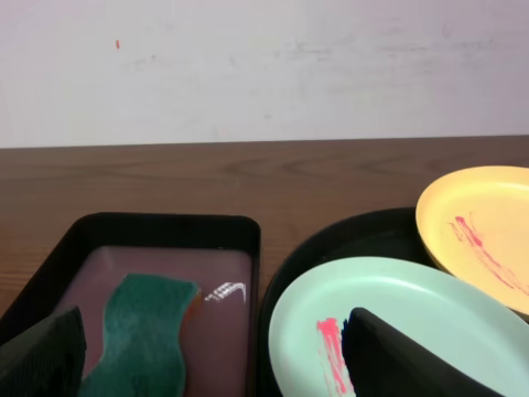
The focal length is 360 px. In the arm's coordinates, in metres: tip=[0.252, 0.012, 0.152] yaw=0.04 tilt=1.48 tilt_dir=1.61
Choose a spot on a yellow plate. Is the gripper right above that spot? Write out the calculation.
Yellow plate: pixel (497, 238)
Going straight down, the gripper lands: below the image
Offset right in the image: about 0.258 m
Offset up in the image: about 0.199 m
Image right, in the arm's axes = (cos(yaw), sin(yaw)) = (cos(0.04), sin(0.04)) = (0.999, 0.040)
Image up, in the arm's axes = (-sin(yaw), cos(yaw)) = (-0.040, 0.999)
Move = offset right * image right + offset up * image up = 0.258 * (0.999, 0.040) + 0.199 * (-0.040, 0.999) = (0.250, 0.209) m
Goal = tip + move = (0.252, 0.012) + (0.250, 0.209) = (0.502, 0.221) m
Length of the move = sqrt(0.250^2 + 0.209^2) = 0.326 m
Lined up (within 0.02 m)? 0.326 >= 0.02, so no
